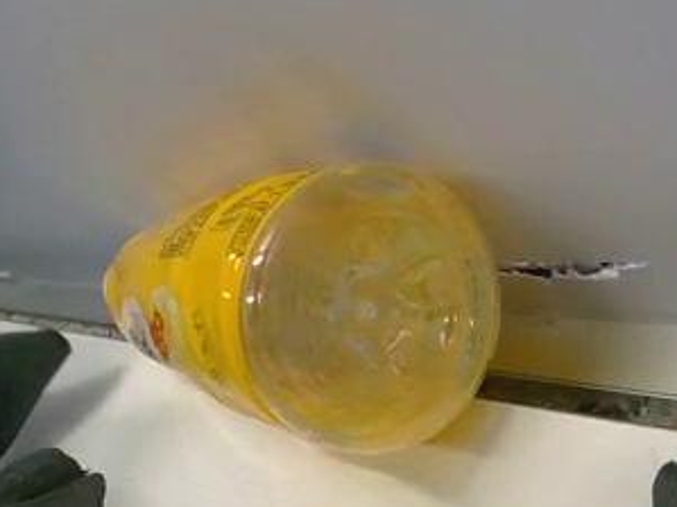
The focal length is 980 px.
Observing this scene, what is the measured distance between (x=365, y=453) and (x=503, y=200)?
0.239ft

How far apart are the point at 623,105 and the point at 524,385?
0.104 m

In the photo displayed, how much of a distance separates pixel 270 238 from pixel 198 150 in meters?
0.088

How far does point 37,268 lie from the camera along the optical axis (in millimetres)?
578

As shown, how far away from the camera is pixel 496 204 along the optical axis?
0.243 m

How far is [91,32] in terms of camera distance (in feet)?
0.930

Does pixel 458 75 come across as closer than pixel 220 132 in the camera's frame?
Yes

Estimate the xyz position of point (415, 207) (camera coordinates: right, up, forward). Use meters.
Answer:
(0.019, 0.011, 0.243)

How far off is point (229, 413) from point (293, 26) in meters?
0.155

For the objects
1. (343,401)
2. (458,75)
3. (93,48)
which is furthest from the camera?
(93,48)

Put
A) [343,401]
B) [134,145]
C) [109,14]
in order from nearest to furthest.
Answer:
[343,401], [109,14], [134,145]

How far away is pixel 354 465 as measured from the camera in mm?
270

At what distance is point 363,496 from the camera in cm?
26.0

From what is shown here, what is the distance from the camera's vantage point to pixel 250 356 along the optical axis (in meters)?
0.236

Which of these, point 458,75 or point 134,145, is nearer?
point 458,75

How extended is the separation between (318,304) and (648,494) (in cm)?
9.0

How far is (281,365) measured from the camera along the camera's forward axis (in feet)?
0.779

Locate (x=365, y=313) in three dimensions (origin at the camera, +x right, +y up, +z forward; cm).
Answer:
(0.7, -1.5, 24.3)

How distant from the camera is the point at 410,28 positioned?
201 millimetres

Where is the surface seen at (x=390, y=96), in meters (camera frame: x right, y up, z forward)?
(0.012, 0.035, 0.227)

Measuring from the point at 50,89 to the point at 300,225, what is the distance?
0.143m

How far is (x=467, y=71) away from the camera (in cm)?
20.4

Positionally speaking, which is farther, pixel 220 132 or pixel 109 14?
pixel 220 132
